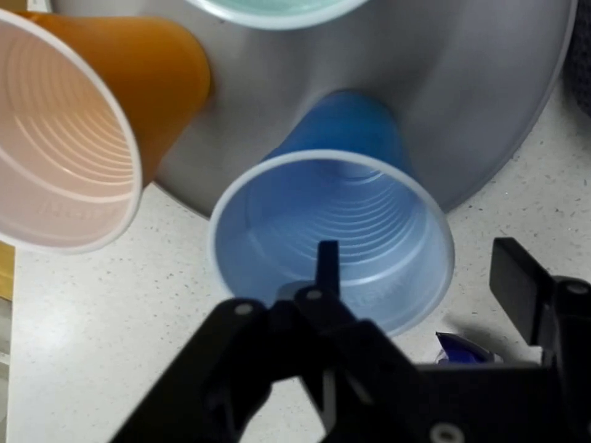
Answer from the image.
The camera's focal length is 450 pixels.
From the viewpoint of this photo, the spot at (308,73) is 25.0 cm away.
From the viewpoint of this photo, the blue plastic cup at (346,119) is 18.9 cm away.
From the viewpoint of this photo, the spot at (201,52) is 25.2 cm away.
